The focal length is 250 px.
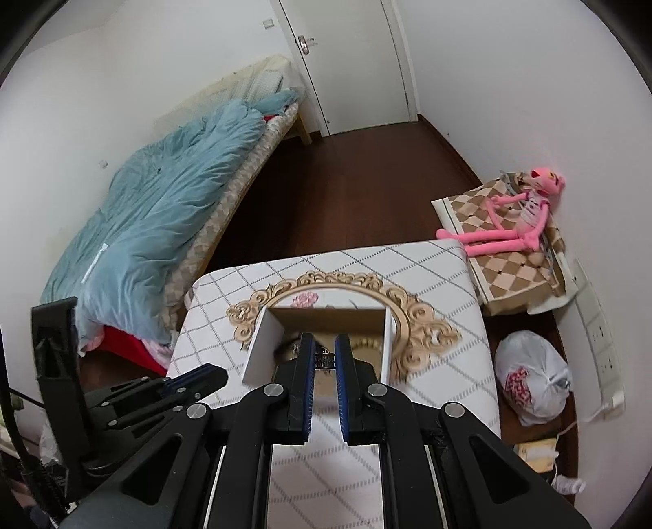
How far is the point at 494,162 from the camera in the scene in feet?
2.733

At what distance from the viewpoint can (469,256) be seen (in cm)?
66.0

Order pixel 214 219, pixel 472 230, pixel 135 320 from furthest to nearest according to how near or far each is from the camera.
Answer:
pixel 214 219
pixel 472 230
pixel 135 320

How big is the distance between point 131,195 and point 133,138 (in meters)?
1.501

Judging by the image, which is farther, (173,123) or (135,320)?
(173,123)

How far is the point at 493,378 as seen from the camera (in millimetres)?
266

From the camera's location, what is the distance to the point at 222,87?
162.9 cm

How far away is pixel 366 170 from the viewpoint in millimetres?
1526

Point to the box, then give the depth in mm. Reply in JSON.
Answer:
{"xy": [261, 350], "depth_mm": 342}

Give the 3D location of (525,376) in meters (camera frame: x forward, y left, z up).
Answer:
(0.436, -0.500, -0.245)

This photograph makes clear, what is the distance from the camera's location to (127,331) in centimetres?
46.8

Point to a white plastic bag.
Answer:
(534,379)

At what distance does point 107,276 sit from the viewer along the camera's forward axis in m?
0.455

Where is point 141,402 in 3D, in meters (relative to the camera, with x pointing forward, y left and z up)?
(0.146, 0.150, -0.103)

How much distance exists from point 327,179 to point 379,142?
636 millimetres

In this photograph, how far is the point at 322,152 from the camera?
1904mm

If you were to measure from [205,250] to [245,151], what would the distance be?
55.0 centimetres

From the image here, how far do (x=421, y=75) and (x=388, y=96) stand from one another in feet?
1.455

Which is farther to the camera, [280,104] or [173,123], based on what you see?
[173,123]
